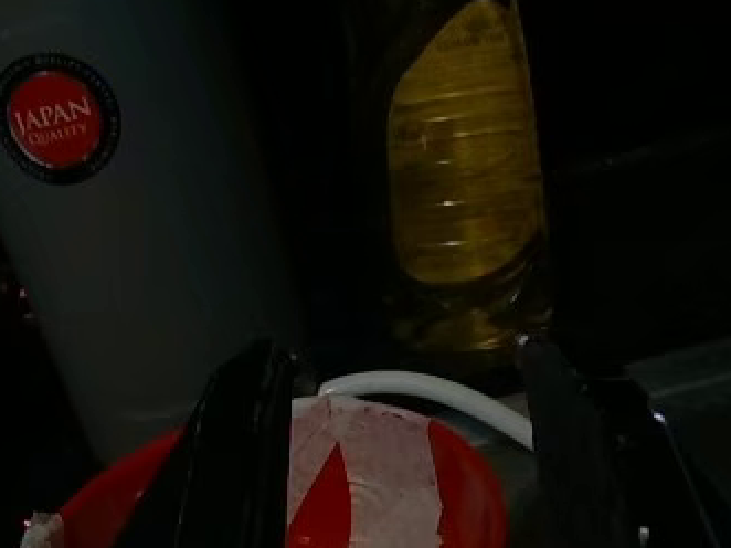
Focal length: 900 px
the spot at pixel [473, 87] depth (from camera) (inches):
16
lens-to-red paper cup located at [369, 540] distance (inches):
11
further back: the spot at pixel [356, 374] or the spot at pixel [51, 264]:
spot at pixel [356, 374]
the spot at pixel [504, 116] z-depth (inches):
17
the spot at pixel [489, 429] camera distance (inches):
16
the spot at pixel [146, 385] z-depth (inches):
15
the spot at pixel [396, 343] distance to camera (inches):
18
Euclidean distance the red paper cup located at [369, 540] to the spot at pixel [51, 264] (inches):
6
